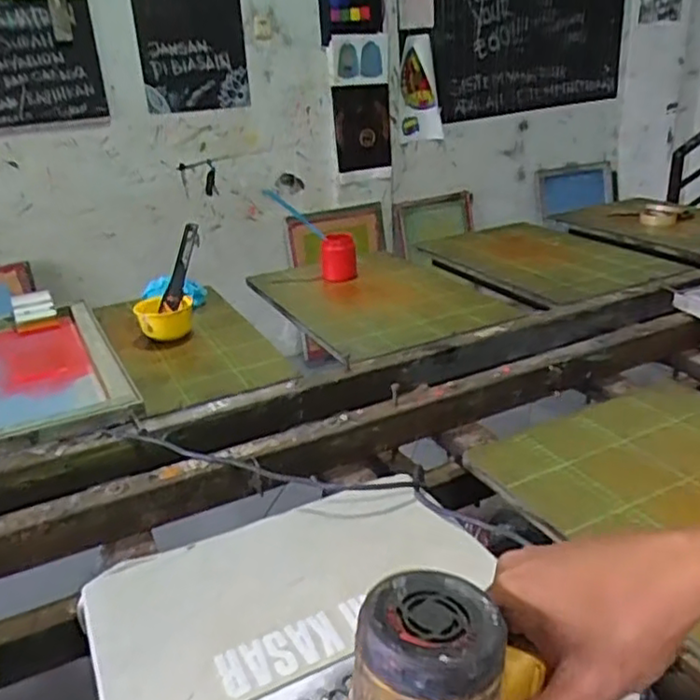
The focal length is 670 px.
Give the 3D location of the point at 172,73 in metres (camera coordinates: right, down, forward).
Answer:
(-0.660, -1.027, 2.481)

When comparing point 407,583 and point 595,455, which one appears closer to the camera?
point 407,583

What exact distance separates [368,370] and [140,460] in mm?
367

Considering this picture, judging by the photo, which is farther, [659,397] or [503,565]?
[659,397]

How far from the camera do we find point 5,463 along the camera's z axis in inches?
33.35

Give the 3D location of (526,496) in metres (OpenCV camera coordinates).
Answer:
(0.213, 0.176, 0.804)

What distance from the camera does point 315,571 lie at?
704 millimetres

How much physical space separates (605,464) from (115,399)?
68.4 centimetres

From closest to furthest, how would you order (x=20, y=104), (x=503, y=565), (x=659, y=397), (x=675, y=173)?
1. (x=503, y=565)
2. (x=659, y=397)
3. (x=20, y=104)
4. (x=675, y=173)

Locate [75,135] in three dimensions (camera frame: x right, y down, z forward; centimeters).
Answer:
(-99.1, -77.2, 240.8)

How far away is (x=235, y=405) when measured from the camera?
38.41 inches

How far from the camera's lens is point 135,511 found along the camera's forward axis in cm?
79.4

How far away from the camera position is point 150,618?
661 mm

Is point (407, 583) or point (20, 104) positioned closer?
point (407, 583)

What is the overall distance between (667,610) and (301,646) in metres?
0.39

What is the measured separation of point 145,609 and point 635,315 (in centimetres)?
100.1

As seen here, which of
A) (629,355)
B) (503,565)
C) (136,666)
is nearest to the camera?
(503,565)

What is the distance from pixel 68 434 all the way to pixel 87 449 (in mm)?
54

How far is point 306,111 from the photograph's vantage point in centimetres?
269.9

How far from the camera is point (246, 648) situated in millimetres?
619

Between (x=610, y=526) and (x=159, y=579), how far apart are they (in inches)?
19.92

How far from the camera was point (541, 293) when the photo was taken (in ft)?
4.73

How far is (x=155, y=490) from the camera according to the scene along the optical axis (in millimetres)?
804
